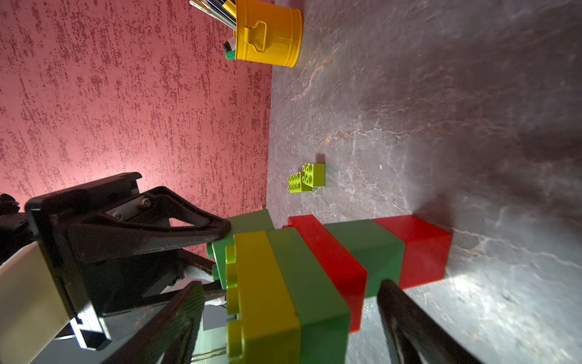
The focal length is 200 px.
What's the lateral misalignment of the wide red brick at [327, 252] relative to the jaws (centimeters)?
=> right: 2
